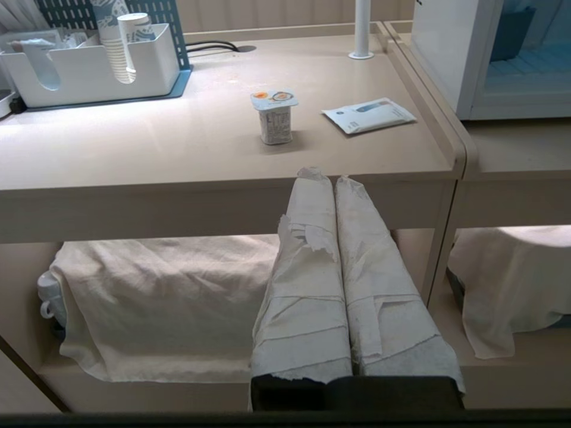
(1) Say how far the spot at pixel (199, 138) is from the spot at pixel (185, 129). (in centimeters)
Solution: Best guess: 4.9 centimeters.
(2) Say how far the spot at pixel (276, 175) is from the spot at pixel (383, 32). (in centimeters)
Solution: Best guess: 63.3 centimeters.
(3) Say how far the spot at pixel (86, 276) is from the spot at pixel (404, 221). (in centimeters)
Solution: Best guess: 68.4 centimeters.
(4) Please verify whether the lens is less than 100 centimeters from the spot at pixel (401, 104). Yes or no?
Solution: yes
(5) From the camera's viewpoint, is the spot at pixel (199, 138) closer in than the spot at pixel (383, 32)? Yes or no?
Solution: yes
(6) Would the spot at pixel (86, 276) be more than 70 centimeters from the camera in this shot? Yes or no?
Solution: yes
(7) closer to camera: the spot at pixel (185, 129) or the spot at pixel (276, 175)?
Solution: I'd say the spot at pixel (276, 175).
(8) Is it more than 33 centimeters from the camera to the spot at pixel (404, 221)? Yes or no?
Solution: yes
